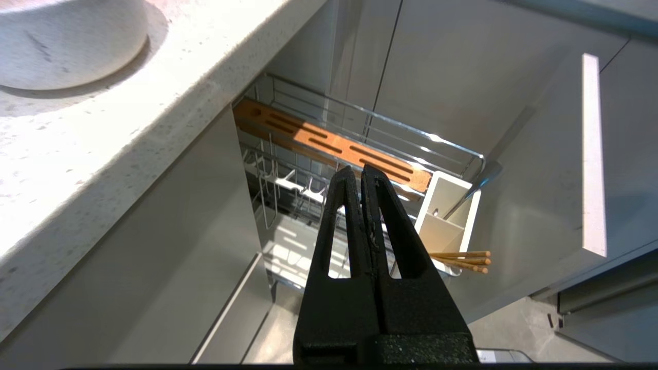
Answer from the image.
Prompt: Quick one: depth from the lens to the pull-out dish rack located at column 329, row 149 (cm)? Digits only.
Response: 55.6

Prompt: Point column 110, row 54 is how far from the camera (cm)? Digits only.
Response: 19.6

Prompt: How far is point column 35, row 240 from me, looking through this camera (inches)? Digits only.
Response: 6.2

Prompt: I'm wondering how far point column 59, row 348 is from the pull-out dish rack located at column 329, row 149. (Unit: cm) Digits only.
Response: 41.8

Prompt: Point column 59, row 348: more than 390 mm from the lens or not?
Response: nope

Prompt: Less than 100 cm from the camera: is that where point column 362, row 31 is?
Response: yep

